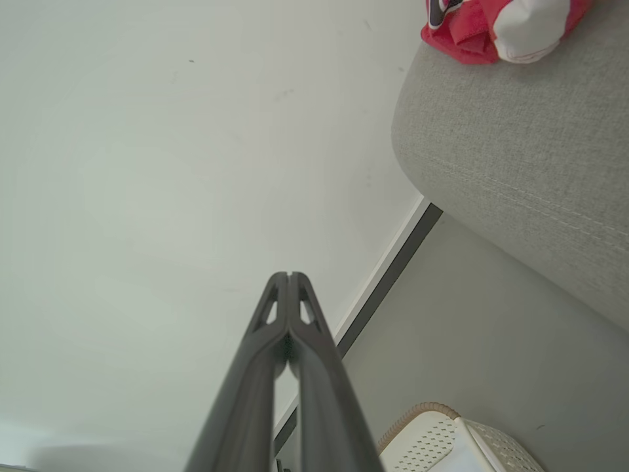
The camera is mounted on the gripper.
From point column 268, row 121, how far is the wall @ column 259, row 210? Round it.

Looks like 17 cm.

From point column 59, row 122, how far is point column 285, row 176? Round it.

Looks like 41 cm.

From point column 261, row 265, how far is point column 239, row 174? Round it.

Looks like 21 cm.

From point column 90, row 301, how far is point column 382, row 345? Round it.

Looks like 70 cm.

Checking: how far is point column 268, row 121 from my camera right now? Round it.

Roughly 61 cm.

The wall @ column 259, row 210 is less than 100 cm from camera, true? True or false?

True

